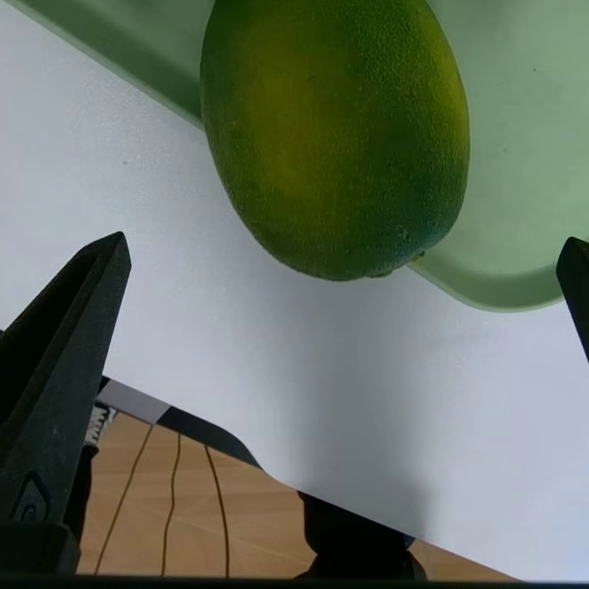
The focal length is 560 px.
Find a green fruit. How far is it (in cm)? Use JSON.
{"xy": [333, 93], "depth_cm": 11.4}
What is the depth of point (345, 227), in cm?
12.8
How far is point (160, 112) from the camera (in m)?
0.177
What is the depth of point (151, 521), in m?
1.664
